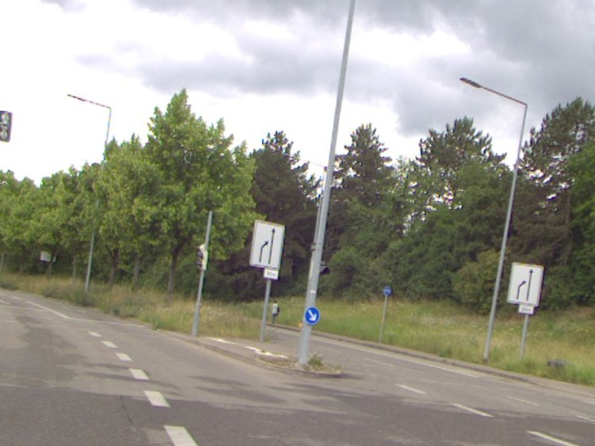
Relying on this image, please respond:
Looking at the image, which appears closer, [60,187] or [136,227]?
[136,227]

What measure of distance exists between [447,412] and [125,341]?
10553 mm

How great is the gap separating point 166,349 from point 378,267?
43.2 m

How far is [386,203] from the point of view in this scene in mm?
72733

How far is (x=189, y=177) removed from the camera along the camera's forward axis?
38532 mm

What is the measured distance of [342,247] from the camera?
70.5 meters

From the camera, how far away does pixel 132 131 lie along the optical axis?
46103 mm

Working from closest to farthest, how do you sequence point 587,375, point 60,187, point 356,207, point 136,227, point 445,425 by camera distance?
1. point 445,425
2. point 587,375
3. point 136,227
4. point 60,187
5. point 356,207

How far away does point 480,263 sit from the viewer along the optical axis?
173 feet

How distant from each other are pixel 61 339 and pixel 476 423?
11.4 metres

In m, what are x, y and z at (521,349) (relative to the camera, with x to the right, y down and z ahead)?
(10.48, 5.66, 37.13)

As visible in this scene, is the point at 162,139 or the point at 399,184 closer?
the point at 162,139

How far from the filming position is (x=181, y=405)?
11.1 meters

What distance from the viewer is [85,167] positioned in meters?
54.7

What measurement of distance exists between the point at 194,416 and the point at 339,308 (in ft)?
171

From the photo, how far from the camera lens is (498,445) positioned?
36.3ft

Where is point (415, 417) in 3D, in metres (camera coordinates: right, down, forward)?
(1.97, 3.10, 13.15)

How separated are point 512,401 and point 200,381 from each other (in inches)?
307

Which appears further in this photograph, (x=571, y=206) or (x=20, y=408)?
(x=571, y=206)

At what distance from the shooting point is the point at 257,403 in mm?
12401

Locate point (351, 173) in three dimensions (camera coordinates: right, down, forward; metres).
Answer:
(4.85, -4.18, 73.55)

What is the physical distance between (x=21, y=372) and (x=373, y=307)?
46408 millimetres

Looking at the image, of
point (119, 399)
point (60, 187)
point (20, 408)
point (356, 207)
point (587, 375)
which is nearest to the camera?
point (20, 408)
